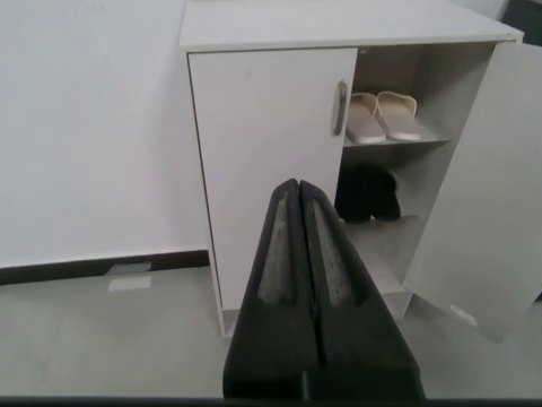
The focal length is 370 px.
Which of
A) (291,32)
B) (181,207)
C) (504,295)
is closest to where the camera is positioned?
(291,32)

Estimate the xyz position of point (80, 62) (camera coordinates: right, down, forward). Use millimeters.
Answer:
(-407, -301, 784)

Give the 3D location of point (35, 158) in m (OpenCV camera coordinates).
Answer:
(-0.585, -0.111, 0.907)

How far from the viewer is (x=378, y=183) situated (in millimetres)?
939

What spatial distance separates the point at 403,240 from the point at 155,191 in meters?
0.692

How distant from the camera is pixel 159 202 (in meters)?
1.049

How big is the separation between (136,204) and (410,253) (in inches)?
29.87

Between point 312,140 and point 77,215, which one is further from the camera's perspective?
point 77,215

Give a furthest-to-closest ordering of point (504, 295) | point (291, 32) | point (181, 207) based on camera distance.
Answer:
point (181, 207)
point (504, 295)
point (291, 32)

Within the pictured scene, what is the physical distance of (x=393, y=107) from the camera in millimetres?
799

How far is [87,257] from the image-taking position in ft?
3.748

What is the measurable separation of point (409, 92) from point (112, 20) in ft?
2.269

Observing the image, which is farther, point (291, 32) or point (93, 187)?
point (93, 187)

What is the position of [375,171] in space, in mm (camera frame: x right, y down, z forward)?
(274, -84, 968)

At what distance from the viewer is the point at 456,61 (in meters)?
0.724

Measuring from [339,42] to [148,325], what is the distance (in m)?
0.913

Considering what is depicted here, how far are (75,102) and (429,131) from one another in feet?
2.567

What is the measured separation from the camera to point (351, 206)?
0.898 m

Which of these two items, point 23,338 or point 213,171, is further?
point 23,338

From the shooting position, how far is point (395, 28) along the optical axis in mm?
608

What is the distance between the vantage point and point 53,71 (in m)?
0.788

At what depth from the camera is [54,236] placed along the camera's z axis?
3.532 feet

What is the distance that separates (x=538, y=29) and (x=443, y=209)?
409 mm
